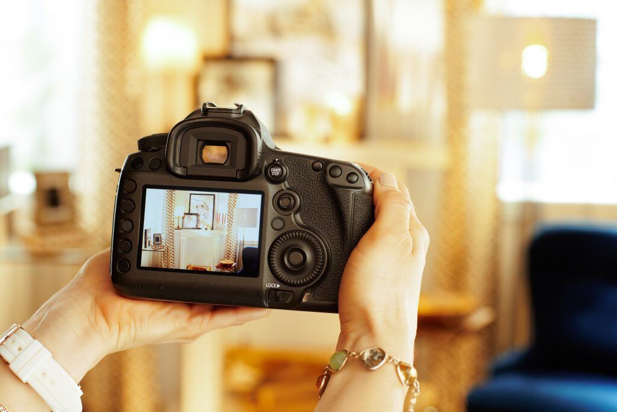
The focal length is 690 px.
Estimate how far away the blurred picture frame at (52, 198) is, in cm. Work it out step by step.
Opposite edges: (55, 171), (55, 225)
True size ≈ 19.9 cm
Apparent size = 225 - 171 = 54 px
Depth = focal length × true size / apparent size = 690 × 19.9 / 54 = 254.3 cm
